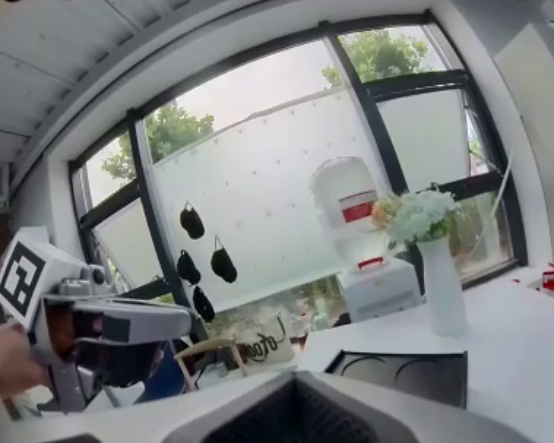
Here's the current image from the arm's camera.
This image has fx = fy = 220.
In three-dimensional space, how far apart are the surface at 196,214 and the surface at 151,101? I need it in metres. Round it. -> 1.1 m
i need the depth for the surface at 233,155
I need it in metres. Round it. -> 1.6 m
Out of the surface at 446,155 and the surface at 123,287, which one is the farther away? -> the surface at 123,287
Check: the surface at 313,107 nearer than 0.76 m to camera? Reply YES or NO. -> NO
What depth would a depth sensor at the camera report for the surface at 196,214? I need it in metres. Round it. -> 1.6 m
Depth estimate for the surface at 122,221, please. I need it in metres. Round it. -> 1.8 m
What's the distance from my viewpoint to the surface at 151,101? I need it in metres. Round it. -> 1.7 m
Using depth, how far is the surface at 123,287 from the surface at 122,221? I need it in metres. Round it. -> 0.6 m
